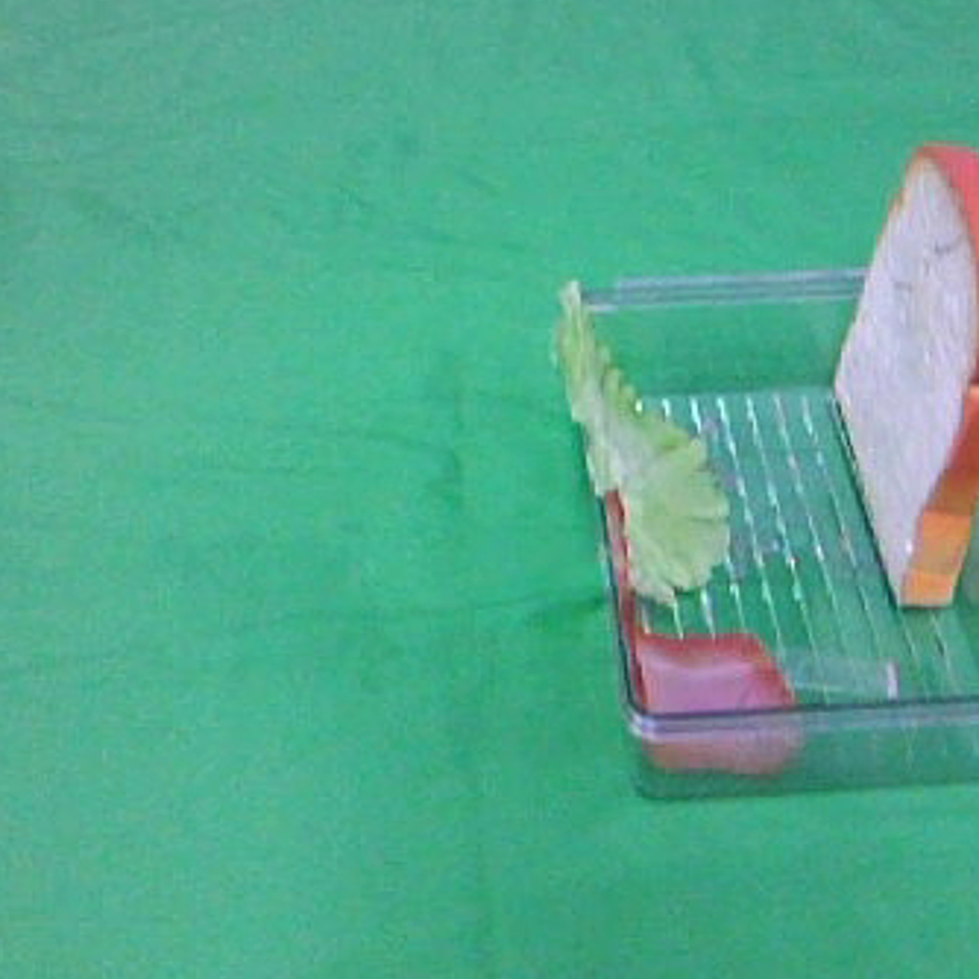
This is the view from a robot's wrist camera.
The bread slice at pixel (942, 335) is located 14.2 inches from the end effector's fingertips.
